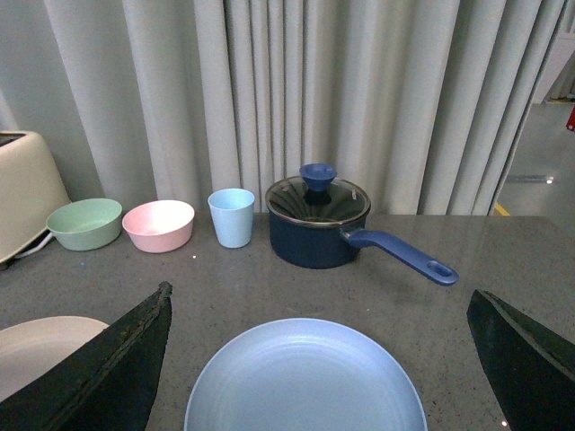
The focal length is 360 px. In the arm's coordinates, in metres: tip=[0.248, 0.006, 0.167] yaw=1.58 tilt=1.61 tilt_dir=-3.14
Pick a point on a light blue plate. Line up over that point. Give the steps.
Light blue plate: at (305, 382)
Where the gripper would land: below the image
Error right in the image ≈ 0.005 m
Error up in the image ≈ 0.175 m
Image right, in the arm's axes = (cos(yaw), sin(yaw)) = (cos(1.58), sin(1.58)) = (-0.009, 1.000)
Image up, in the arm's axes = (-sin(yaw), cos(yaw)) = (-1.000, -0.009)
Move = error right × image right + error up × image up = 0.005 × (-0.009, 1.000) + 0.175 × (-1.000, -0.009) = (-0.175, 0.003) m
Target = tip + move = (0.248, 0.006) + (-0.175, 0.003) = (0.073, 0.009) m
Length of the move = √((-0.175)² + 0.003²) = 0.175 m
Lined up before moving (within 0.02 m)? 0.175 ≥ 0.02, so no
